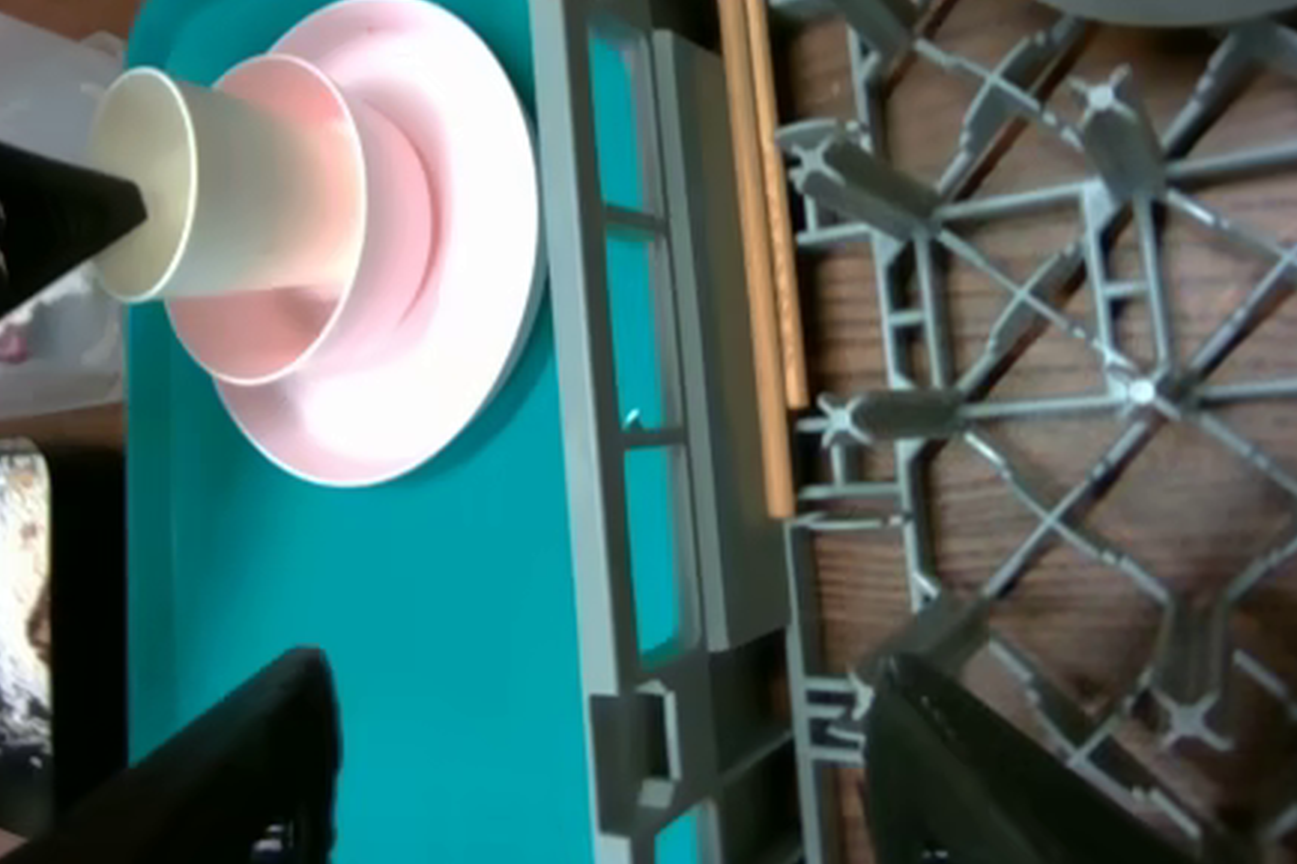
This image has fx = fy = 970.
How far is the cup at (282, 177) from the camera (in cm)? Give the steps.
True size ≈ 7.4 cm
Edges: (140, 185), (360, 174)
Apparent size = √((360 - 140)² + (185 - 174)²) = 220 px
Distance from the camera = focal length × true size / apparent size = 970 × 7.4 / 220 = 32.6 cm
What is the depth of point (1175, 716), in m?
0.154
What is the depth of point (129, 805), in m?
0.063
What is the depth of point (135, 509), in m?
0.456
